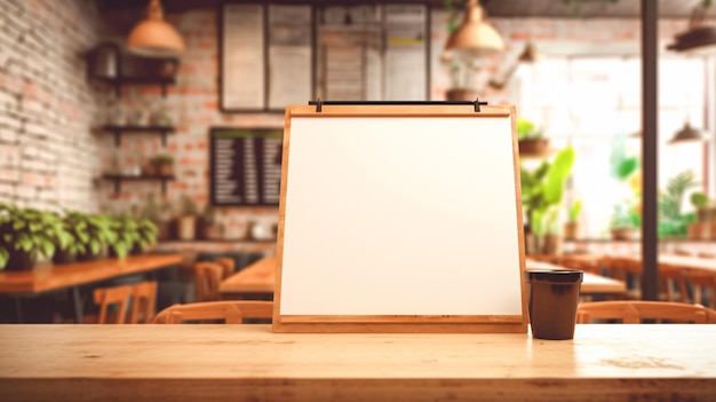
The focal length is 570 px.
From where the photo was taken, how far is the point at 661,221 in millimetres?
6910

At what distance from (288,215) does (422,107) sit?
35cm

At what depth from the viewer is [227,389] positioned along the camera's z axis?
0.73m

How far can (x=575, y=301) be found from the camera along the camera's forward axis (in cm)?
99

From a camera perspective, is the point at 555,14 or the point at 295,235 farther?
the point at 555,14

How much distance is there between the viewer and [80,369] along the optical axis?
0.78 metres

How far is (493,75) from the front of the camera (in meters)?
6.67

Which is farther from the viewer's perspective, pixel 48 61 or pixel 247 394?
pixel 48 61

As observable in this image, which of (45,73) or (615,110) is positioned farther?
(615,110)

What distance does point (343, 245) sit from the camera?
109cm

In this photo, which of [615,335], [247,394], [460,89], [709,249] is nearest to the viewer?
[247,394]

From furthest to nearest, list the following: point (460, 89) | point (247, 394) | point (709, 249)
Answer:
point (709, 249) → point (460, 89) → point (247, 394)

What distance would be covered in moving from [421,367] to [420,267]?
1.00 feet

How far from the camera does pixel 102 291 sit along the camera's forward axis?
2480mm

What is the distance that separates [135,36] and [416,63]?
3.10m

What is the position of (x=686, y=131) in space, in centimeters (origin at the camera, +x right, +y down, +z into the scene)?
(344, -73, 596)

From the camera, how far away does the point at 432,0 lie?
6.43 meters

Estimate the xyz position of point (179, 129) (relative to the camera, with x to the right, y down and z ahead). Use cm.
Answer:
(-203, -80, 646)

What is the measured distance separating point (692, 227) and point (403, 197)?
652 centimetres

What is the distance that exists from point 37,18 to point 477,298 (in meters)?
5.28

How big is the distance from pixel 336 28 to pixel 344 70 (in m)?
0.48

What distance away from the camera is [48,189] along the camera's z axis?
205 inches

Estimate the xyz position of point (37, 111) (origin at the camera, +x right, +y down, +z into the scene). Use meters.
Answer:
(-2.80, -0.78, 4.98)
